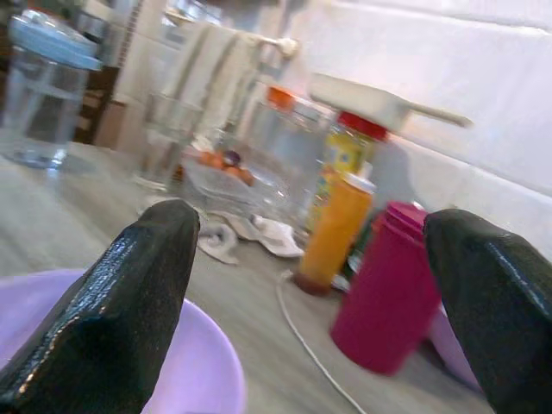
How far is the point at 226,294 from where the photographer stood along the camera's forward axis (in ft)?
1.220

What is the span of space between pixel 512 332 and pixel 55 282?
217 millimetres

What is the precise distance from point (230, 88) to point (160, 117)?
33.3 cm

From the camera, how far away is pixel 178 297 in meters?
0.084

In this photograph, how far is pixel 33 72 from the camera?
0.423 m

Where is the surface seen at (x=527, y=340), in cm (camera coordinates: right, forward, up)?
(4.5, 6.2, -2.4)

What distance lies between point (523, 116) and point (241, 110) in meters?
0.558

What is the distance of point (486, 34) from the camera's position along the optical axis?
0.608 metres

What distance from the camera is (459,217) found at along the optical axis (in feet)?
0.287

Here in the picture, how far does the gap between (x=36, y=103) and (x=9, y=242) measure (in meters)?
0.221

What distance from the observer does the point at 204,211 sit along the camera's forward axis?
1.730 ft

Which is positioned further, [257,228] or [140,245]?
[257,228]

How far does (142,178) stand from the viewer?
0.556 metres

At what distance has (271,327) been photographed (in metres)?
0.347

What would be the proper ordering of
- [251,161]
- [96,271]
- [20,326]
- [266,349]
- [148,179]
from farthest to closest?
[251,161]
[148,179]
[266,349]
[20,326]
[96,271]

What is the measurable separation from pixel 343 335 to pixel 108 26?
1026 mm

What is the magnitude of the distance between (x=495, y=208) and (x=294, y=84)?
1.591 feet

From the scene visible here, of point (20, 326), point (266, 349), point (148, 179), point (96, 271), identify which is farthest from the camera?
point (148, 179)

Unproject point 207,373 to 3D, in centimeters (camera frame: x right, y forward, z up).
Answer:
(-3.7, 18.5, -9.1)

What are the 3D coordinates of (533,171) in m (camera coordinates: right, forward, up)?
(0.410, 0.554, 0.051)

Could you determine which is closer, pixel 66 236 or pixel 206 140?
pixel 66 236

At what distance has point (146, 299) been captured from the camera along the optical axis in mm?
64
